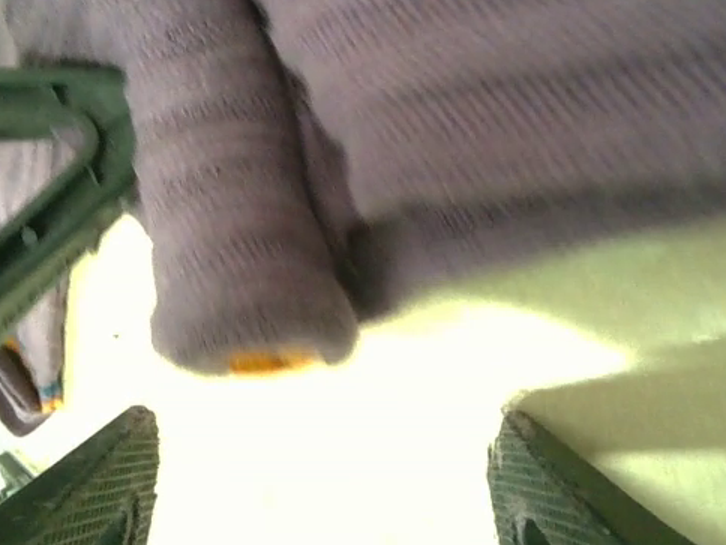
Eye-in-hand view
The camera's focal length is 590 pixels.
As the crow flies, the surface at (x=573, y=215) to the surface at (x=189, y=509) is 8 inches.
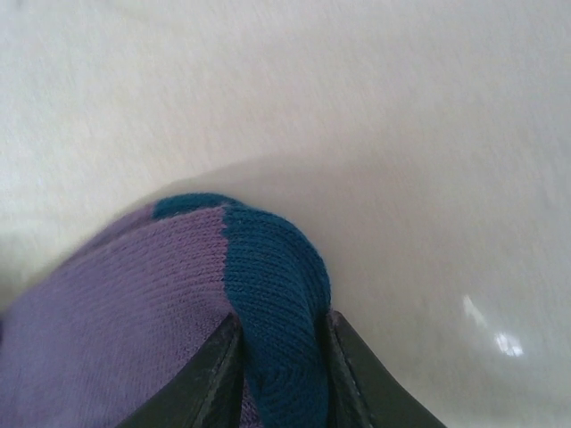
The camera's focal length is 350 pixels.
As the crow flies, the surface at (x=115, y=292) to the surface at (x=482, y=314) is 4 inches.
